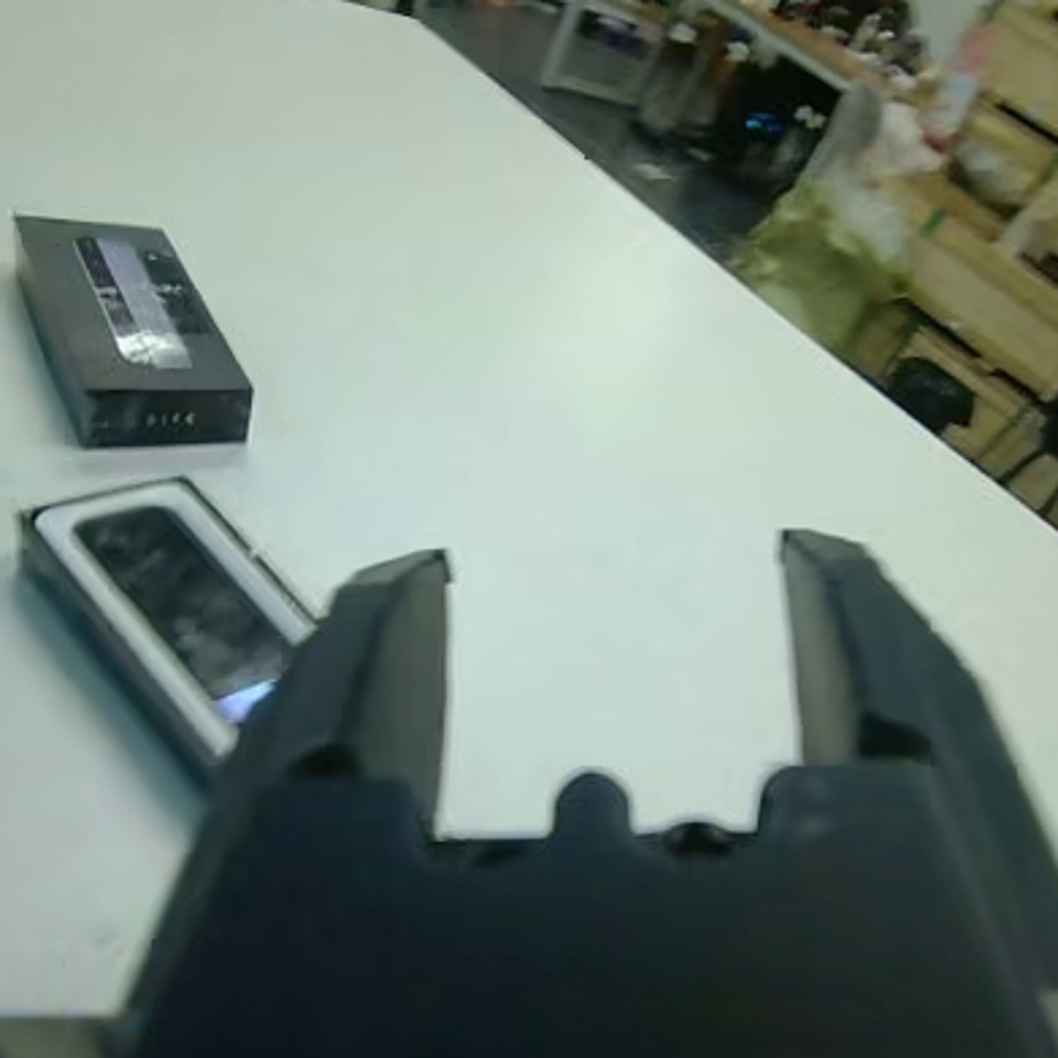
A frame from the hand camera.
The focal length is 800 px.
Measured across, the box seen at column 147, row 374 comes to 6.0 cm.
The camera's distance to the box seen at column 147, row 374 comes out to 27.0 cm.
